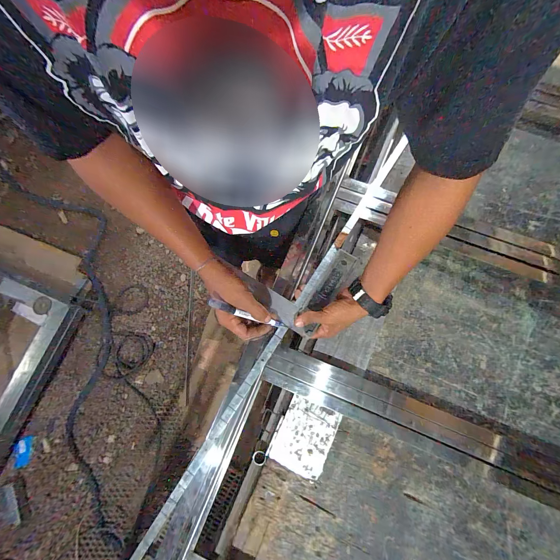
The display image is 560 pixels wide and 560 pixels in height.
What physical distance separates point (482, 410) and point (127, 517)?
4.840ft

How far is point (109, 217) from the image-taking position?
4.805 ft

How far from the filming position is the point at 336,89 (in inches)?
9.66

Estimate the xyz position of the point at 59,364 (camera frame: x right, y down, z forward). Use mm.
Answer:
(-1056, 409, 1213)

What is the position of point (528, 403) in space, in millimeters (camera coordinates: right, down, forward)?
(483, 243, 513)

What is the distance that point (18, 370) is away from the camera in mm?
1036

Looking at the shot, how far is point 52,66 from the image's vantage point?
21.5cm

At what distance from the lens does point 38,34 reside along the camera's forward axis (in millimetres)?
196

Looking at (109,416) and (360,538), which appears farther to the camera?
(109,416)

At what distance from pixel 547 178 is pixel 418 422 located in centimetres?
62.1

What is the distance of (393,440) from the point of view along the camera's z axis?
49.2 cm

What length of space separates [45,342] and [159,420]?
60.4 cm

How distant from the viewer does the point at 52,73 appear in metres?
0.219

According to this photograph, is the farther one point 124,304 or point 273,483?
point 124,304

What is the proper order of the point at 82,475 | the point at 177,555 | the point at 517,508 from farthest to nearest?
the point at 82,475 > the point at 517,508 > the point at 177,555

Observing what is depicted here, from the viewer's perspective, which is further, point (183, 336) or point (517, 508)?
point (183, 336)

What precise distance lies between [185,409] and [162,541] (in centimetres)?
85.3

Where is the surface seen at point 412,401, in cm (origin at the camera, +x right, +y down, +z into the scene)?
(26.0, 24.1, 51.3)

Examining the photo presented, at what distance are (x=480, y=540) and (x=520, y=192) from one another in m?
0.703

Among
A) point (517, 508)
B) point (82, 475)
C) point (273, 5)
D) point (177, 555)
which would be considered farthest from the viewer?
point (82, 475)

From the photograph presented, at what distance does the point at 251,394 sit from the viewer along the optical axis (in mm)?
483

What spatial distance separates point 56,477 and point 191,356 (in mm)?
811

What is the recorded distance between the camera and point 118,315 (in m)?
1.337
